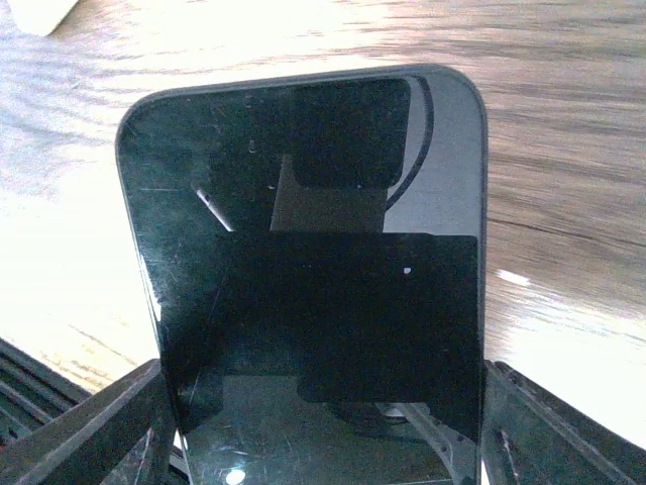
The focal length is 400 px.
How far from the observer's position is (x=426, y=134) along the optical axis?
0.074 m

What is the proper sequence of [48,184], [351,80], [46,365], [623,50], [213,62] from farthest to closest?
[46,365], [48,184], [213,62], [623,50], [351,80]

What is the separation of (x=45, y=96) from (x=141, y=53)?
10.1 cm

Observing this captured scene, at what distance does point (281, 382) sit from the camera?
0.279 ft

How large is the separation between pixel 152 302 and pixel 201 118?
3.9cm

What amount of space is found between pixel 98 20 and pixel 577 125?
26.4 cm

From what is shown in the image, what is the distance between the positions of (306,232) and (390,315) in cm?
2.4

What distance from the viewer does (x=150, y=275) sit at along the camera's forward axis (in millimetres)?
82

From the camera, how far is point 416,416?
3.34 inches

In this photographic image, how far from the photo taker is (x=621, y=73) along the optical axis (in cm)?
12.5

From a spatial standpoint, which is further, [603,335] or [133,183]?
[603,335]

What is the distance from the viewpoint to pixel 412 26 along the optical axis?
0.501 ft

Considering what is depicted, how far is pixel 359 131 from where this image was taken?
0.244ft

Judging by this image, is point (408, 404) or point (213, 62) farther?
point (213, 62)

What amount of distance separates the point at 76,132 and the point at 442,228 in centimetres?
27.1

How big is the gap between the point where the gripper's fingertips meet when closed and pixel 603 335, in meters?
0.104

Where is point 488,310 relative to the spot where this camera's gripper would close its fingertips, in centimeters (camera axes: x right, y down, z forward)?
(6.3, -0.8, 5.6)

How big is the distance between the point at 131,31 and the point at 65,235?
0.148 m

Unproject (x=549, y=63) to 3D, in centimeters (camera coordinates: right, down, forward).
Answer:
(7.8, -6.1, 13.3)

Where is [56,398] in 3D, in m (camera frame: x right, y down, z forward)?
(-0.213, 0.125, 0.313)

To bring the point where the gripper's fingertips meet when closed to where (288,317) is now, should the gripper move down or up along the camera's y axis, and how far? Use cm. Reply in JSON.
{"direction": "up", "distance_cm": 1.9}

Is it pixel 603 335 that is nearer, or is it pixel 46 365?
pixel 603 335

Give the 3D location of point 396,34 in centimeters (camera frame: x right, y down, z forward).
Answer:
(3.0, -8.3, 15.6)

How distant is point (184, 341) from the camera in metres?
0.085

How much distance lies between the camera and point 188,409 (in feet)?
0.293

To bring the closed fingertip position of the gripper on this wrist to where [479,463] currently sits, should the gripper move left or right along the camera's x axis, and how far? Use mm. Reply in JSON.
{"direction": "right", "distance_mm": 34}

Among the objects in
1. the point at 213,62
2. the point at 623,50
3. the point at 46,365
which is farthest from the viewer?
the point at 46,365
